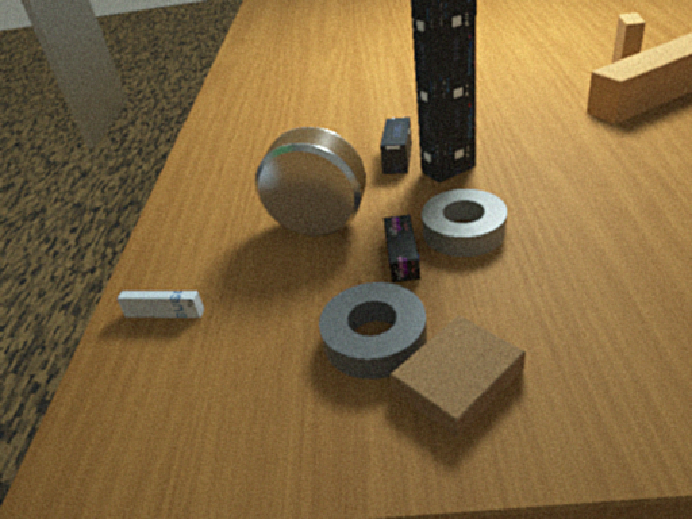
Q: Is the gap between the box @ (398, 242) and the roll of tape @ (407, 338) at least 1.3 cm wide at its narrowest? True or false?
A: True
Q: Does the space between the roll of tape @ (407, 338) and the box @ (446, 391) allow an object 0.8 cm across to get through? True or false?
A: False
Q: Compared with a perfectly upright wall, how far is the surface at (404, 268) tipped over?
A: 2 deg
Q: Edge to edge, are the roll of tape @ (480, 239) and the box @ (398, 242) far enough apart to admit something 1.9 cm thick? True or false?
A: False
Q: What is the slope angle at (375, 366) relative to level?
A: 90 deg
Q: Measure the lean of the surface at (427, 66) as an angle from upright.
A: 0 deg
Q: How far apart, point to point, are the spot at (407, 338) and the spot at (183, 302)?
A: 16.5 cm
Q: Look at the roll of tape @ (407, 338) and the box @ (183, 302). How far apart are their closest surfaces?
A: 9.6 cm
